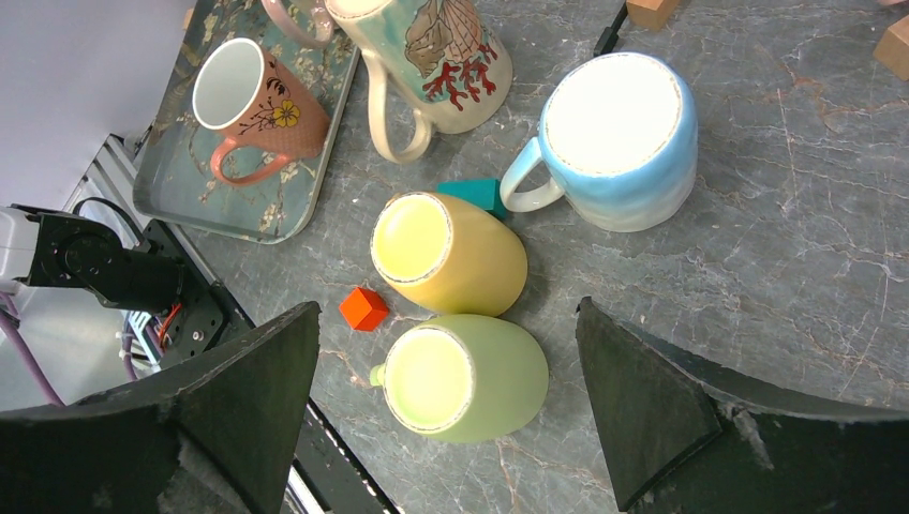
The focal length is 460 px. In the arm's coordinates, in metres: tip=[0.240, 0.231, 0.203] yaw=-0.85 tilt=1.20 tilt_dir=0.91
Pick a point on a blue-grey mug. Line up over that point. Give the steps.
Blue-grey mug: pixel (613, 144)
Spot straight below the gripper: (572, 349)
Error right in the image ≈ 0.048 m
Error up in the image ≈ 0.099 m
Image right, in the arm's axes = (cos(yaw), sin(yaw)) = (cos(-0.85), sin(-0.85)) = (0.660, -0.751)
Image up, in the arm's axes = (-sin(yaw), cos(yaw)) = (0.751, 0.660)
Move = error right × image right + error up × image up = 0.048 × (0.660, -0.751) + 0.099 × (0.751, 0.660) = (0.106, 0.029) m
Goal = tip + move = (0.240, 0.231) + (0.106, 0.029) = (0.346, 0.260) m
Length of the move = √(0.106² + 0.029²) = 0.110 m
Lined up before the move (within 0.02 m)? 0.110 ≥ 0.02, so no
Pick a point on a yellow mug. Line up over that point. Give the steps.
Yellow mug: pixel (449, 256)
Spot straight below the gripper: (572, 349)
Error right in the image ≈ -0.044 m
Error up in the image ≈ 0.047 m
Image right, in the arm's axes = (cos(yaw), sin(yaw)) = (cos(-0.85), sin(-0.85)) = (0.660, -0.751)
Image up, in the arm's axes = (-sin(yaw), cos(yaw)) = (0.751, 0.660)
Move = error right × image right + error up × image up = -0.044 × (0.660, -0.751) + 0.047 × (0.751, 0.660) = (0.006, 0.064) m
Goal = tip + move = (0.240, 0.231) + (0.006, 0.064) = (0.246, 0.295) m
Length of the move = √(0.006² + 0.064²) = 0.064 m
Lined up before the move (within 0.02 m)? 0.064 ≥ 0.02, so no
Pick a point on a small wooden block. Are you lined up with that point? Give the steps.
Small wooden block: pixel (478, 192)
Spot straight below the gripper: (572, 349)
Error right in the image ≈ -0.056 m
Error up in the image ≈ 0.115 m
Image right, in the arm's axes = (cos(yaw), sin(yaw)) = (cos(-0.85), sin(-0.85)) = (0.660, -0.751)
Image up, in the arm's axes = (-sin(yaw), cos(yaw)) = (0.751, 0.660)
Move = error right × image right + error up × image up = -0.056 × (0.660, -0.751) + 0.115 × (0.751, 0.660) = (0.049, 0.118) m
Goal = tip + move = (0.240, 0.231) + (0.049, 0.118) = (0.289, 0.349) m
Length of the move = √(0.049² + 0.118²) = 0.128 m
Lined up (within 0.02 m)? 0.128 ≥ 0.02, so no
